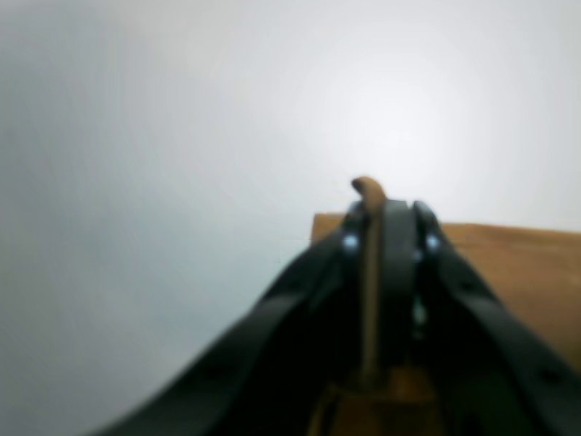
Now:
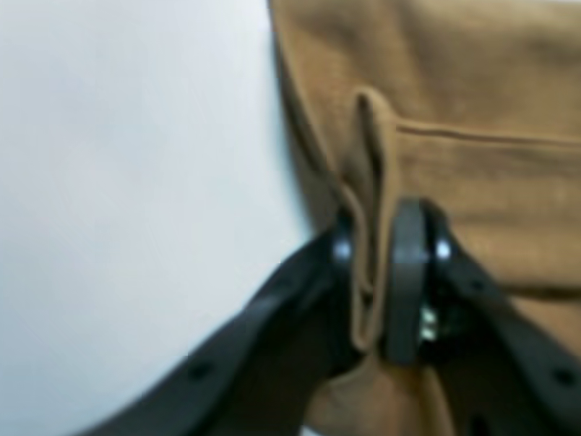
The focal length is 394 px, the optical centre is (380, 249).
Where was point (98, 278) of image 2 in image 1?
hidden
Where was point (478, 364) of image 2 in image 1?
on the gripper
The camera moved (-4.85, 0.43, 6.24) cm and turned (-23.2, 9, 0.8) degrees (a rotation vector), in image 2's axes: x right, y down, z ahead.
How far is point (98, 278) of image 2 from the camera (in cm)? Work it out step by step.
Match in image 1: hidden, so can't triangulate
Estimated depth ≈ 12.0 cm
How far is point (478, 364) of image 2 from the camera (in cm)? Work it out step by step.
Match in image 1: it moves with the camera, so can't triangulate
Estimated depth ≈ 7.9 cm
